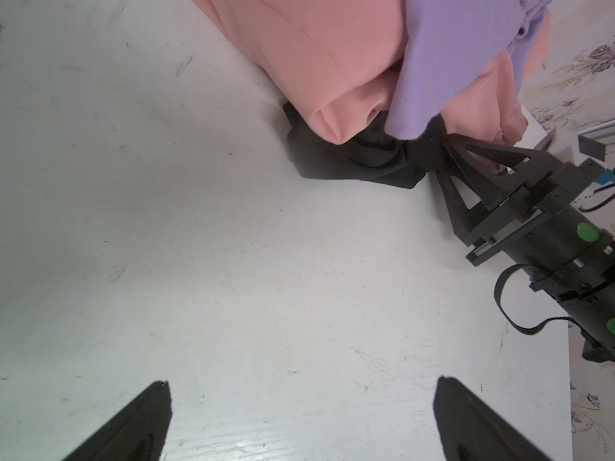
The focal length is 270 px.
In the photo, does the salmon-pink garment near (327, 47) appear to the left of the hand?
No.

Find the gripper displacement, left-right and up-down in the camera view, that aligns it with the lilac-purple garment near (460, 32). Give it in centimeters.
Right by 9.2 centimeters / up by 11.7 centimeters.

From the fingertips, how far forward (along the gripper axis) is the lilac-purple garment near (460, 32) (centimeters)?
12.9 centimeters.

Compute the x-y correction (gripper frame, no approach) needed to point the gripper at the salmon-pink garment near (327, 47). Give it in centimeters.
Right by 1.3 centimeters / up by 10.6 centimeters.

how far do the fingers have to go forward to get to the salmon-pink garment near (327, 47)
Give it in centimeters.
9.9 centimeters.

